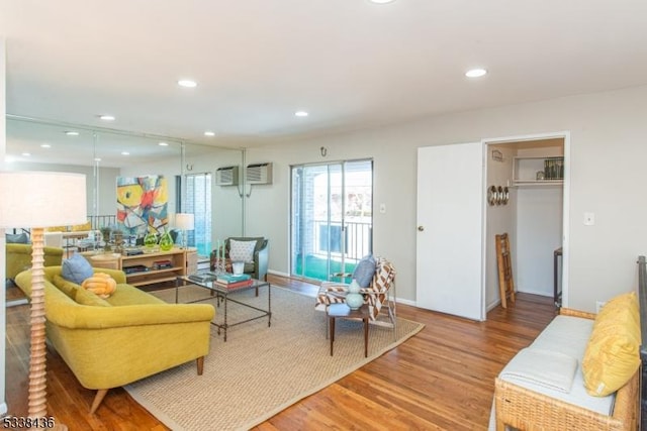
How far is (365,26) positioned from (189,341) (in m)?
2.48

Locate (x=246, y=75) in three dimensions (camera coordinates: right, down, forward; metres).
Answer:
(-0.64, -1.16, 2.97)

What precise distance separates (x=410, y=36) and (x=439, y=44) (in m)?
0.25

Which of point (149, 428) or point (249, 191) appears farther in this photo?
point (249, 191)

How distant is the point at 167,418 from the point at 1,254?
1.45m

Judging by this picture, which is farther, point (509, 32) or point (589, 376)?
point (509, 32)

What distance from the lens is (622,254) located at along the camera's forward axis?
3.33 metres

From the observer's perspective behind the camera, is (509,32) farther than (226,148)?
No

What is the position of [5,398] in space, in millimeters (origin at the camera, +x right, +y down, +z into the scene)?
(-2200, 1266, 2494)

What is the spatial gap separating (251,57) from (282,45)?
314 mm

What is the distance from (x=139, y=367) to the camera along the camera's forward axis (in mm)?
2434

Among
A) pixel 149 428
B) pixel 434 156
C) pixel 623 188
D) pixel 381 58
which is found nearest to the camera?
pixel 149 428

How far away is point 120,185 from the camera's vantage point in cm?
544

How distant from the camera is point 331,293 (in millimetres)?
3695

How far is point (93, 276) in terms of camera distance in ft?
11.4

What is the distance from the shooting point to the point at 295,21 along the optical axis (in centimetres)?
207

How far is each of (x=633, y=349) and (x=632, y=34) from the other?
6.28ft

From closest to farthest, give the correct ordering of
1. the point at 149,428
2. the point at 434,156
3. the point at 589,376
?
the point at 589,376
the point at 149,428
the point at 434,156

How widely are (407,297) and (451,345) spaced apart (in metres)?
1.40

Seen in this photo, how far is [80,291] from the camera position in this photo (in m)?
2.73

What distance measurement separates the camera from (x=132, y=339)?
7.78 feet

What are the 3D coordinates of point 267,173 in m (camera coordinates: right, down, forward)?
(-1.01, -0.77, 6.51)

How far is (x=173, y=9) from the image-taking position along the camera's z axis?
1.95 m
